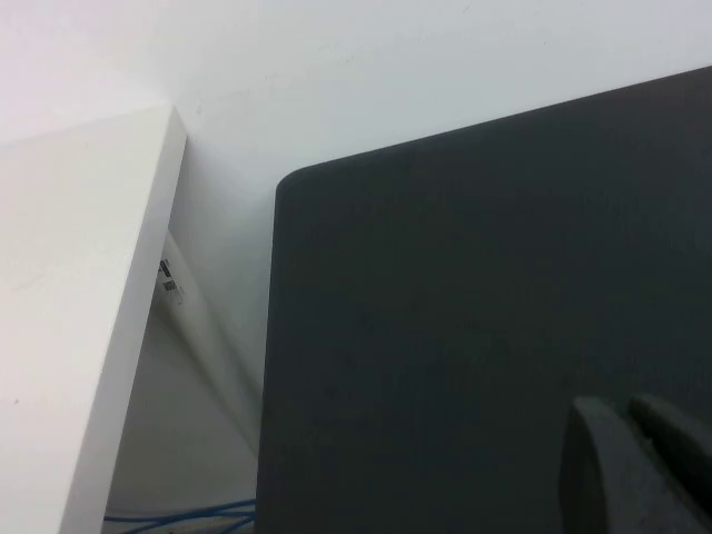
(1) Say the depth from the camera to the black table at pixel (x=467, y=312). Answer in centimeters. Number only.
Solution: 49.6
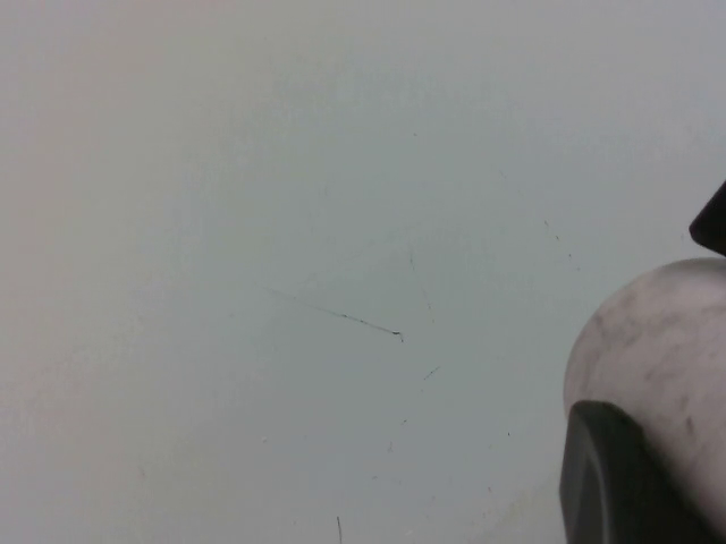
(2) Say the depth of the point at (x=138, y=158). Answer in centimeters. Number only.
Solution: 44.9
